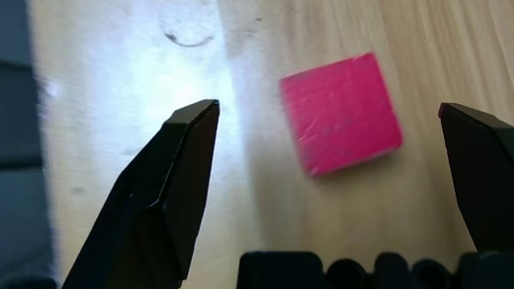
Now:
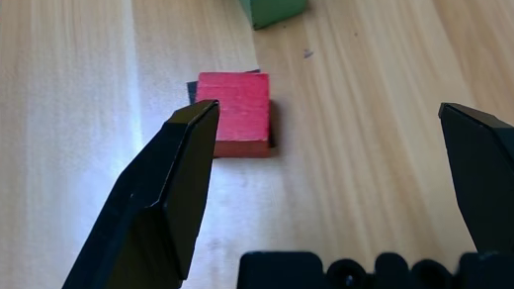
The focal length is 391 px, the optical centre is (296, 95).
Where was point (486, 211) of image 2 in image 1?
on the gripper
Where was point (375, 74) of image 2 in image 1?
out of view
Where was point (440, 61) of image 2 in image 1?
out of view
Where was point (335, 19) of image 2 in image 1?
out of view
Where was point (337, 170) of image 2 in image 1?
out of view
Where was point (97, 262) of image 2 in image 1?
on the gripper
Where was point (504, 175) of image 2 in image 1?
on the gripper
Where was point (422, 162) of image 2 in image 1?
out of view
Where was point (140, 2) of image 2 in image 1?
out of view
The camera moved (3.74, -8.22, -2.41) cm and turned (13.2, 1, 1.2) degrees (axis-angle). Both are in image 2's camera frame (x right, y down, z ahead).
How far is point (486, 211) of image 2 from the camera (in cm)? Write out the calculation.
Same point in image 1: it moves with the camera, so can't triangulate
Depth ≈ 9.8 cm
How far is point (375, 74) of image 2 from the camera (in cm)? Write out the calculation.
Same point in image 1: out of view, so can't triangulate
Depth ≈ 27.4 cm
